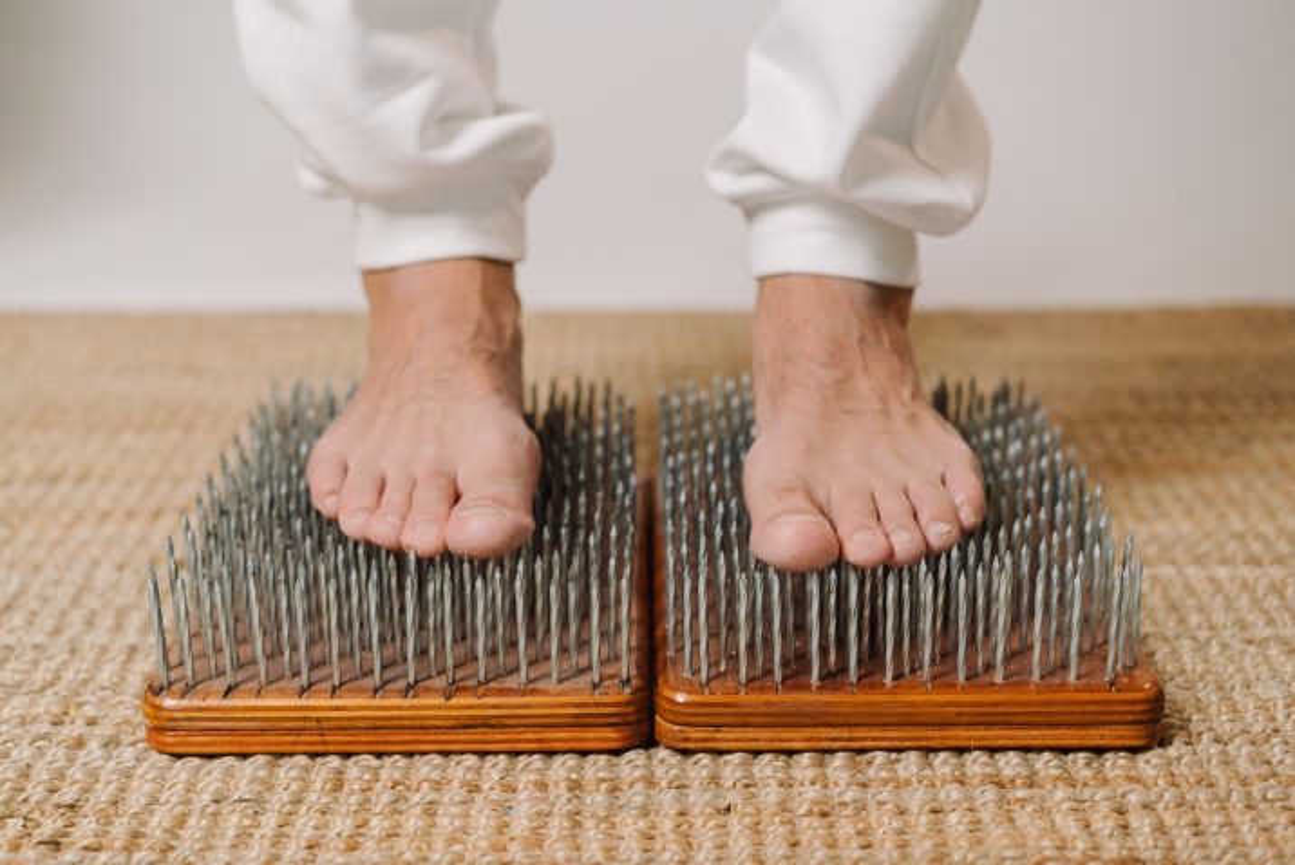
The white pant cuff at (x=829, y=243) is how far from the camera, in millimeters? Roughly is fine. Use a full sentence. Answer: The image puts the white pant cuff at (x=829, y=243) at a depth of 1235 mm.
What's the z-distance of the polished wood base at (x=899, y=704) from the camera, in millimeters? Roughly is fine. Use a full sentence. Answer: The camera is separated from the polished wood base at (x=899, y=704) by 1047 mm.
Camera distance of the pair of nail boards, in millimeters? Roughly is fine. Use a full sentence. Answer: The estimated depth of the pair of nail boards from the camera is 1129 mm.
